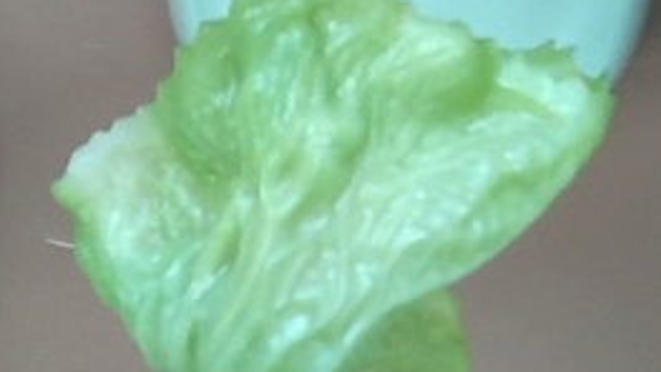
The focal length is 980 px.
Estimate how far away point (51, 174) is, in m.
0.49
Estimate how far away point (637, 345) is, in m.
0.52
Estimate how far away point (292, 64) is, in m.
0.15
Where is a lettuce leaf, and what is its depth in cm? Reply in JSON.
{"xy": [340, 152], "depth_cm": 14.1}
